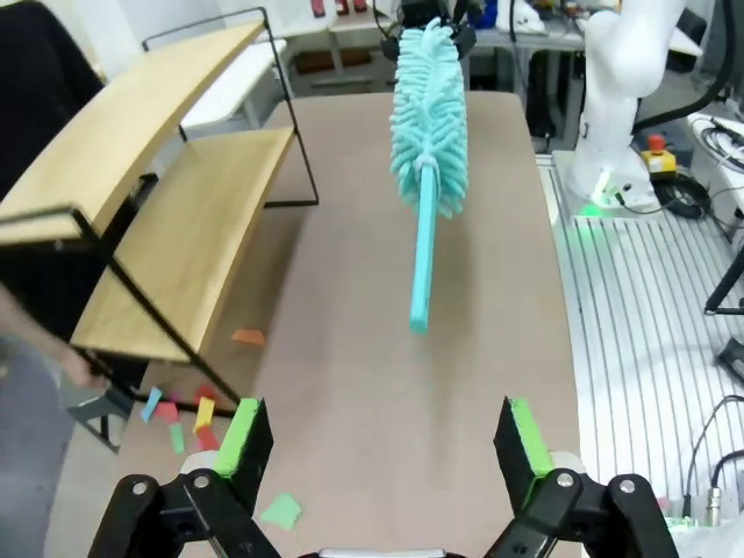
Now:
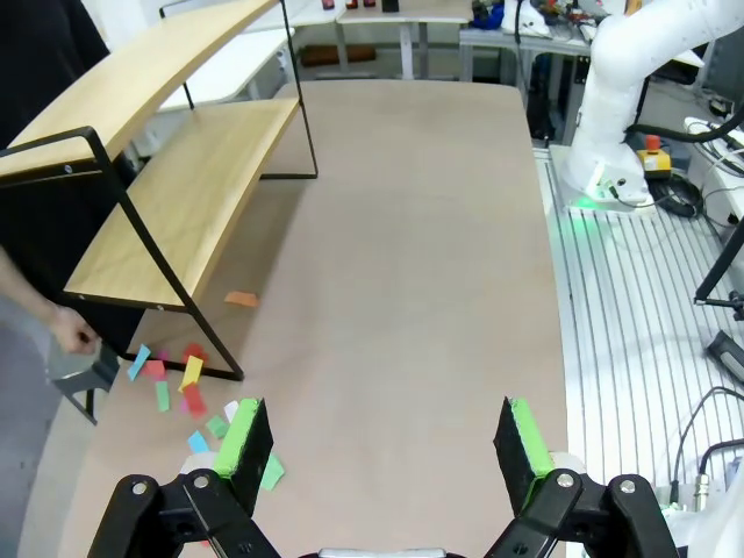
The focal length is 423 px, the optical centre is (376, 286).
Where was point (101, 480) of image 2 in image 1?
hidden
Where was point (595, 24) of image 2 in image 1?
[590, 17]
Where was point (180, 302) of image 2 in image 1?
[186, 357]
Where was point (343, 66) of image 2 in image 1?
[338, 72]
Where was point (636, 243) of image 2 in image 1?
[644, 250]
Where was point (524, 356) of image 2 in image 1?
[535, 384]
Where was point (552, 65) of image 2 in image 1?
[549, 61]
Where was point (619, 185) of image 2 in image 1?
[624, 191]
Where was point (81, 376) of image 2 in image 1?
[94, 403]
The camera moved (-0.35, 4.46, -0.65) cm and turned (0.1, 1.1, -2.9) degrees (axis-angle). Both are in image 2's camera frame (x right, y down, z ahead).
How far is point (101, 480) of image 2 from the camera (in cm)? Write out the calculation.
In image 1: hidden, so can't triangulate
Estimated depth ~ 42.1 cm
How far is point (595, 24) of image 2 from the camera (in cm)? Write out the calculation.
In image 1: (590, 17)
Lens distortion: too large to triangulate
Estimated depth ~ 154.5 cm
